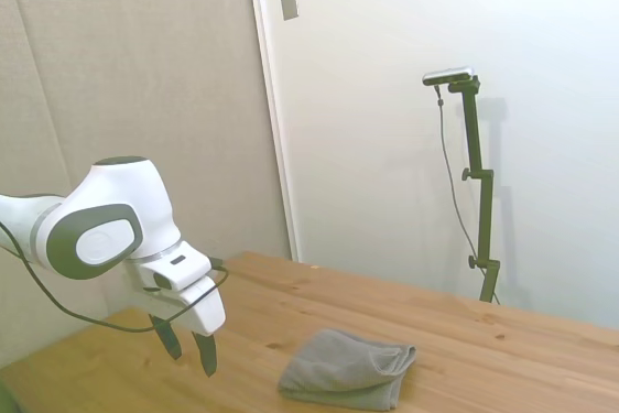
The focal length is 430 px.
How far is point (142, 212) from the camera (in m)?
0.57
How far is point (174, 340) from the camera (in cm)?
71.6
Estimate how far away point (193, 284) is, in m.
0.59
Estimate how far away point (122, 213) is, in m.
0.53
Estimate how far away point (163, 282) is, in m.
0.58
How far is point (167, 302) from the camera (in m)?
0.63
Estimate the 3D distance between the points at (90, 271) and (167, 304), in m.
0.15
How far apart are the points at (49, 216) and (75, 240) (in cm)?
5.4
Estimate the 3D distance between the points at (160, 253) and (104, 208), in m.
0.10
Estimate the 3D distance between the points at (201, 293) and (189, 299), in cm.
1.7
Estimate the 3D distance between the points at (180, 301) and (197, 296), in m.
0.05
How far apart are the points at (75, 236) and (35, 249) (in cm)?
6.5
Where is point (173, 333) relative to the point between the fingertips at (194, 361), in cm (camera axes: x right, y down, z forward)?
-3.8, -4.2, 1.3
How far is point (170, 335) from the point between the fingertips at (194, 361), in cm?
5.9
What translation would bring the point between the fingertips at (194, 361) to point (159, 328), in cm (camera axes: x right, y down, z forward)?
-5.8, -5.3, 0.1
